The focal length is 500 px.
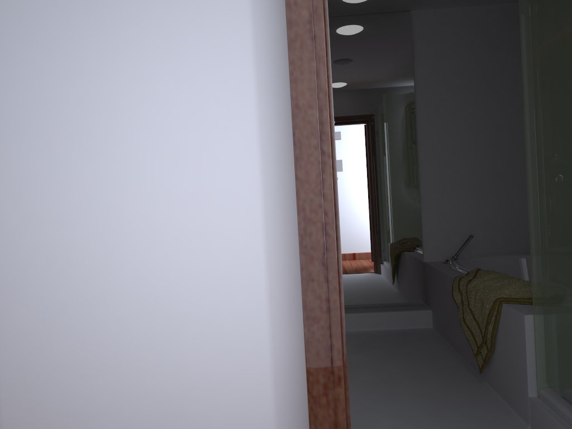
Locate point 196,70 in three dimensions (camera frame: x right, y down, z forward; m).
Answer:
(-0.20, -0.33, 1.12)

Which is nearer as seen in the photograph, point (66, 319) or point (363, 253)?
point (66, 319)

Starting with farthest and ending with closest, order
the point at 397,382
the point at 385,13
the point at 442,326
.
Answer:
the point at 385,13
the point at 442,326
the point at 397,382

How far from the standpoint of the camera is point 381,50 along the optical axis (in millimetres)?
3681

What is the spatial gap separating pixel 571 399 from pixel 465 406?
538 mm

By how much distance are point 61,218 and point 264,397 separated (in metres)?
0.62

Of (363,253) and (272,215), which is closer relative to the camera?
(272,215)

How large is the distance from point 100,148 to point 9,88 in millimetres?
256

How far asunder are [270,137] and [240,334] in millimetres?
453

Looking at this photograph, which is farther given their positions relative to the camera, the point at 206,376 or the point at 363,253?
the point at 363,253

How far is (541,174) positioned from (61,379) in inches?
68.5

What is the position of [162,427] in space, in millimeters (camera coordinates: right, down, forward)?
(-286, 492, 1144)

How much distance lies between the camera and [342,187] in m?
3.72

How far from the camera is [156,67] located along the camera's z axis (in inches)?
44.3

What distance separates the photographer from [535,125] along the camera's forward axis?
191 centimetres

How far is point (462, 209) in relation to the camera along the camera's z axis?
3701mm

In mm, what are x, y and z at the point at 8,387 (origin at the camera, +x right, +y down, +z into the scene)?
(-651, 406, 1162)

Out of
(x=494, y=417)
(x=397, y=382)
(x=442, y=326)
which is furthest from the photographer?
(x=442, y=326)

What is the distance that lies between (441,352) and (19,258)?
2.50 meters

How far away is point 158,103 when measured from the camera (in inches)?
44.3

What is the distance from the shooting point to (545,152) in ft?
6.03

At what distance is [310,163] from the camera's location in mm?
1059

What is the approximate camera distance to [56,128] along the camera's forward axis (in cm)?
114
